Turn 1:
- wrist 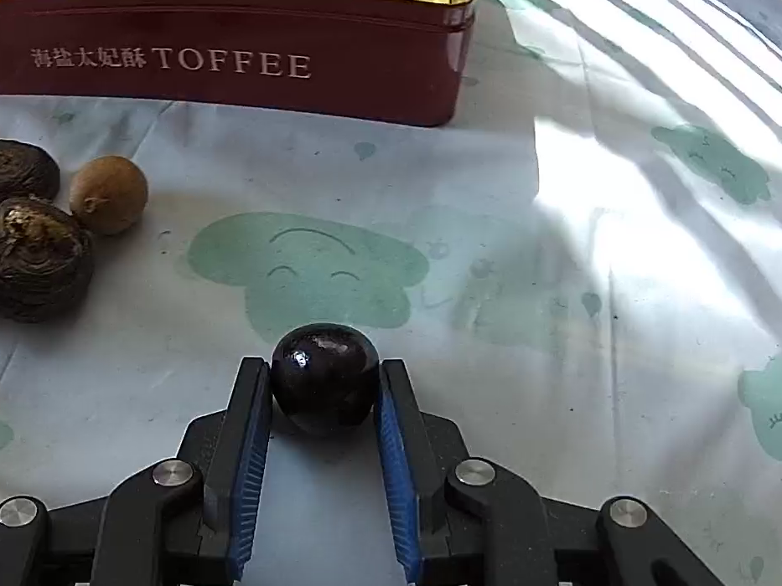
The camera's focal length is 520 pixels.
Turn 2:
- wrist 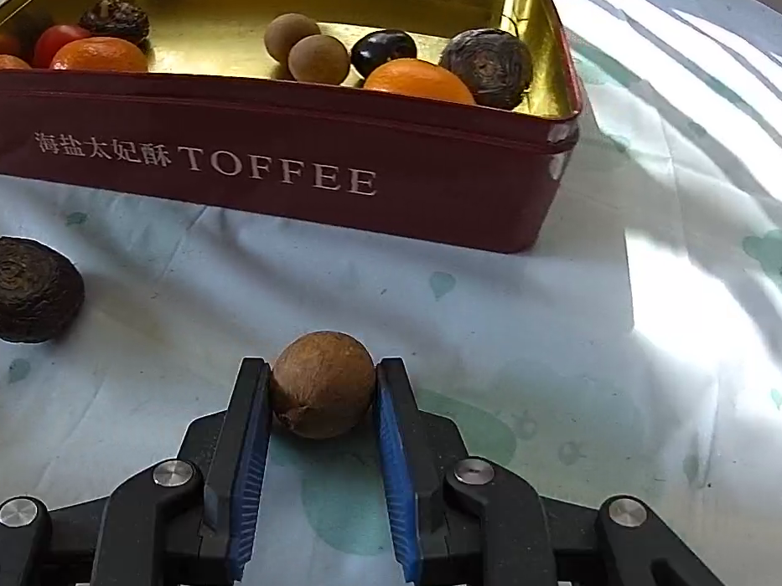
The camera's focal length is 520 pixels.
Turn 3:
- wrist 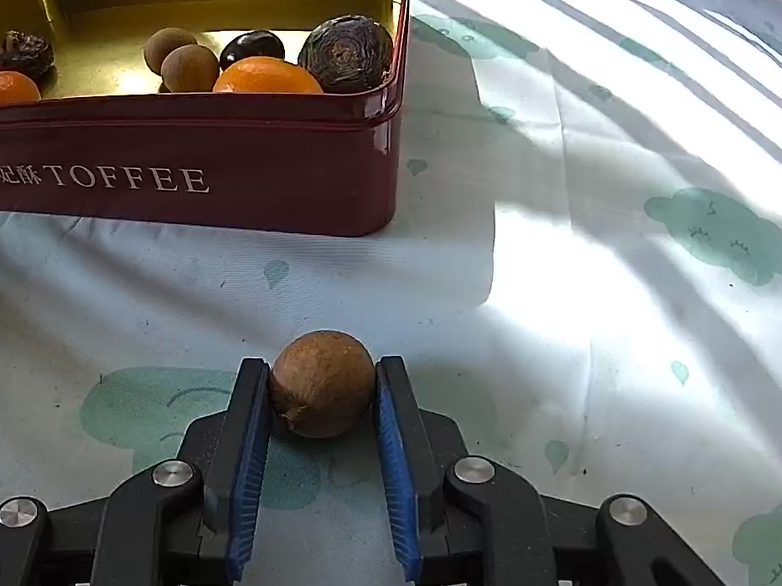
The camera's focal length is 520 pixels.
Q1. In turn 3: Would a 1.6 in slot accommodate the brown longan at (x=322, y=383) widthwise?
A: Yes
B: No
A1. A

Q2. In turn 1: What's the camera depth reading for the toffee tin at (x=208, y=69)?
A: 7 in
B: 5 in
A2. A

